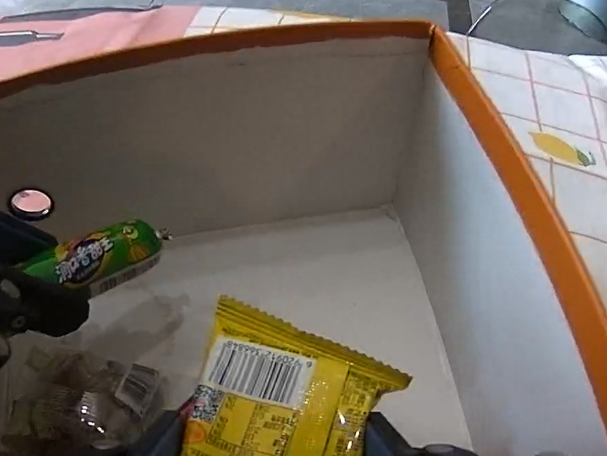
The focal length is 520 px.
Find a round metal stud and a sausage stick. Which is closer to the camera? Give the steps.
Round metal stud: at (28, 202), depth ≈ 21.8 cm
Sausage stick: at (106, 259), depth ≈ 19.4 cm
Depths: 19.4 < 21.8
Answer: sausage stick
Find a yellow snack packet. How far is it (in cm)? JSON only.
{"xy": [275, 422], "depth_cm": 13.1}
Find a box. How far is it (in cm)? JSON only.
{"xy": [523, 167], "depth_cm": 13.6}
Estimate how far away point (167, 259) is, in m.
0.26
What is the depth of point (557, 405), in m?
0.14
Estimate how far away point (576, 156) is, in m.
0.30
